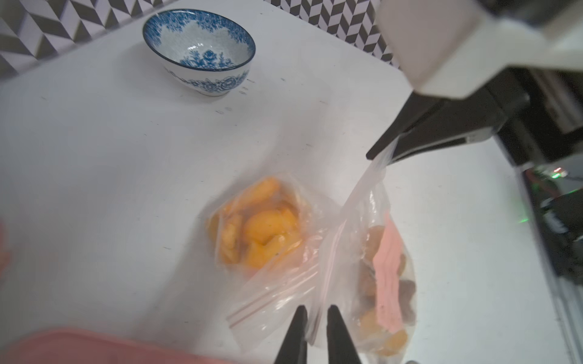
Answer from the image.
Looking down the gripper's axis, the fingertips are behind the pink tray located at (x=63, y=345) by 1.7 cm.
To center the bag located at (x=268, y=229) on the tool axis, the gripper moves 3.2 cm left and 2.2 cm down.
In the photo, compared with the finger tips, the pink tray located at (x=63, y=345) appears lower.
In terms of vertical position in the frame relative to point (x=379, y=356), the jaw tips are further up.
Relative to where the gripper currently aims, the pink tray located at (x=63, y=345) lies 16.3 cm left and 6.1 cm down.
